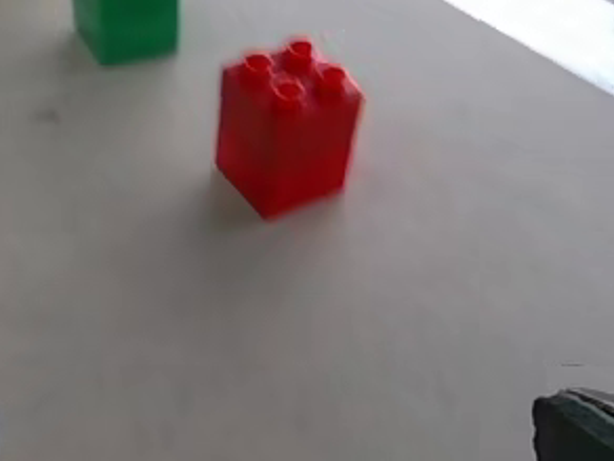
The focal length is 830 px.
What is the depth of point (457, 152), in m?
0.270
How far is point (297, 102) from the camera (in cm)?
22.6
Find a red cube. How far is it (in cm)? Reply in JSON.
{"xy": [289, 125], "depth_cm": 22.8}
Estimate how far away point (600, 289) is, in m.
0.231
